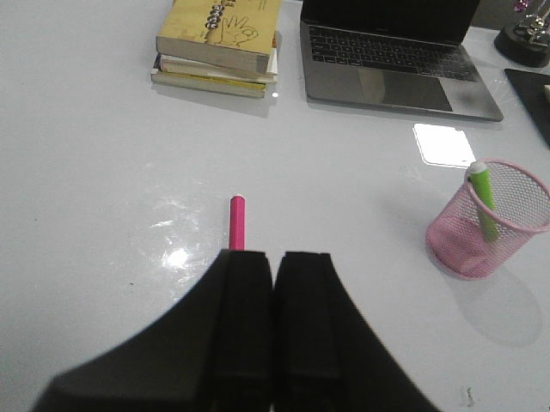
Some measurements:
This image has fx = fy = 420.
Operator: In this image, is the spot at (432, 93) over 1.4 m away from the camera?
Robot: No
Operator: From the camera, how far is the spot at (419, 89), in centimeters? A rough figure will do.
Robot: Approximately 65 cm.
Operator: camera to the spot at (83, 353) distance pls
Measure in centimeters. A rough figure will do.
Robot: Depth: 34 cm.
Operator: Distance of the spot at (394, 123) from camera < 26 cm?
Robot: No
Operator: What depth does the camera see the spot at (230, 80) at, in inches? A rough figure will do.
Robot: Estimated at 23 in.
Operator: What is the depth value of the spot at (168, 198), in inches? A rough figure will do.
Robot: The depth is 18 in.
